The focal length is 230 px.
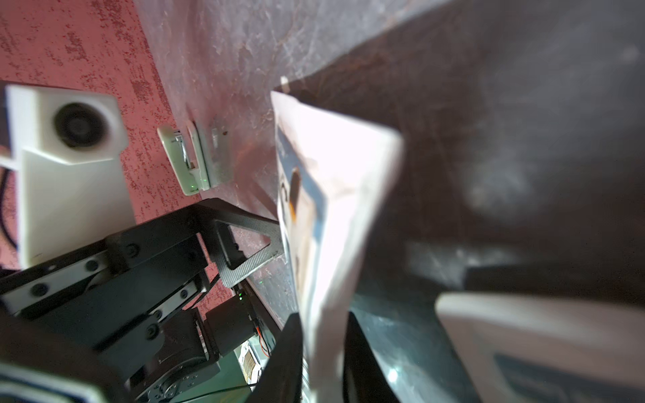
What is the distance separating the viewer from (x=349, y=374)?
0.221 ft

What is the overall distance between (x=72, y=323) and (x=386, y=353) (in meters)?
0.153

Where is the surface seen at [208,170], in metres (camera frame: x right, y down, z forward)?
(-0.159, -0.036, 0.325)

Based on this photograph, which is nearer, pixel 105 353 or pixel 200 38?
pixel 105 353

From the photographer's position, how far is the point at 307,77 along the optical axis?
84 millimetres

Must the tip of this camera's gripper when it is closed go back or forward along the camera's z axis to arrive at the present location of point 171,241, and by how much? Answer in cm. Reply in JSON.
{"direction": "forward", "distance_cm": 5.6}

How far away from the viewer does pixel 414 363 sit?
0.087 meters

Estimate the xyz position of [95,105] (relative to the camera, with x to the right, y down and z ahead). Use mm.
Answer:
(-114, -44, 115)

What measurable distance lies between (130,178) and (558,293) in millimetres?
634

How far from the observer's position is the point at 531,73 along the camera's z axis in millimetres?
38

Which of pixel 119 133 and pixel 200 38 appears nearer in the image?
pixel 119 133

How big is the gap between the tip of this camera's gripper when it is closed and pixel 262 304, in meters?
0.246

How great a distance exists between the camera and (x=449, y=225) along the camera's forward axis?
5.8 centimetres

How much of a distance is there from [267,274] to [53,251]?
15.5cm

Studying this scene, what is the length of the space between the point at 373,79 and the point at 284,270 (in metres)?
0.156

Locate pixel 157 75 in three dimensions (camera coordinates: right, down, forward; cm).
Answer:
(-34.6, -24.4, 48.4)

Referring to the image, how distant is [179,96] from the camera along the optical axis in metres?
0.324

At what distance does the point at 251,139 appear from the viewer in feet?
0.492

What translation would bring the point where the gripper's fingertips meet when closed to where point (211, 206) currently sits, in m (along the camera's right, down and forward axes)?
(-0.079, -0.044, 0.070)

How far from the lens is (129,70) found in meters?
0.458

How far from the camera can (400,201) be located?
6.8cm

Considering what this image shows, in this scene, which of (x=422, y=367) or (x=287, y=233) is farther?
(x=287, y=233)

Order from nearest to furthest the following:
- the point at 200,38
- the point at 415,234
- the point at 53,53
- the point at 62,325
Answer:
the point at 415,234
the point at 62,325
the point at 200,38
the point at 53,53

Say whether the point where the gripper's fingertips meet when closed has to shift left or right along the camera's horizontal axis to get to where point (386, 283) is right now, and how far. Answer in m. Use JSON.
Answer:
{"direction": "right", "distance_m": 0.025}

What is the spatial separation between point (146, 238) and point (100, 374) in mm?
94

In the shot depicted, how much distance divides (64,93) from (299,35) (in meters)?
0.115

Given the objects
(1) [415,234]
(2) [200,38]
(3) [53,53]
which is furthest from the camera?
(3) [53,53]
